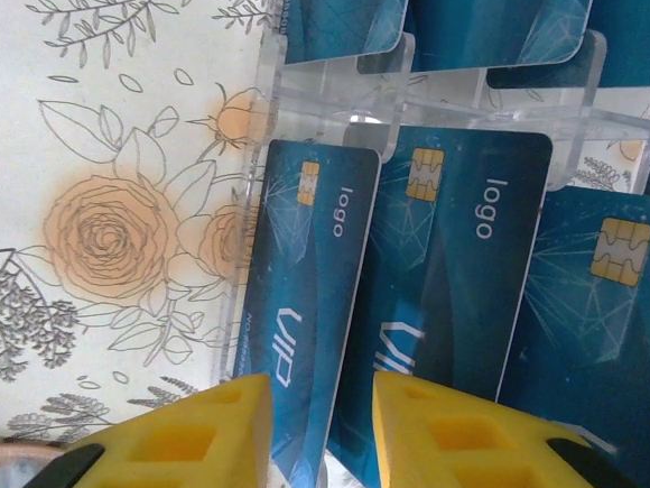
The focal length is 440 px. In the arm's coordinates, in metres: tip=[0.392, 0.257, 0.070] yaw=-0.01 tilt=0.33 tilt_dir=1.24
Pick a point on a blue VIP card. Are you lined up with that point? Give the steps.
Blue VIP card: at (318, 187)
Spot straight below the gripper: (319, 377)
Offset right in the picture ≈ 0.002 m
Offset up in the picture ≈ 0.043 m
Picture right, in the arm's axes = (cos(yaw), sin(yaw)) = (cos(-0.01), sin(-0.01)) = (1.000, -0.010)
Picture up, in the arm's axes = (-sin(yaw), cos(yaw)) = (0.010, 1.000)
Move = offset right · picture right + offset up · picture up = 0.002 · (1.000, -0.010) + 0.043 · (0.010, 1.000) = (0.002, 0.043) m
Target = tip + move = (0.392, 0.257) + (0.002, 0.043) = (0.394, 0.300) m
Distance to move = √(0.002² + 0.043²) = 0.043 m
Lined up (within 0.02 m)? 0.043 ≥ 0.02, so no
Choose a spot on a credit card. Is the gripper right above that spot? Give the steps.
Credit card: at (590, 367)
Spot straight below the gripper: (319, 377)
Offset right in the picture ≈ 0.046 m
Offset up in the picture ≈ 0.011 m
Picture right, in the arm's axes = (cos(yaw), sin(yaw)) = (cos(-0.01), sin(-0.01)) = (1.000, -0.010)
Picture up, in the arm's axes = (-sin(yaw), cos(yaw)) = (0.010, 1.000)
Move = offset right · picture right + offset up · picture up = 0.046 · (1.000, -0.010) + 0.011 · (0.010, 1.000) = (0.046, 0.011) m
Target = tip + move = (0.392, 0.257) + (0.046, 0.011) = (0.438, 0.268) m
Distance to move = √(0.046² + 0.011²) = 0.047 m
Lined up (within 0.02 m)? 0.047 ≥ 0.02, so no
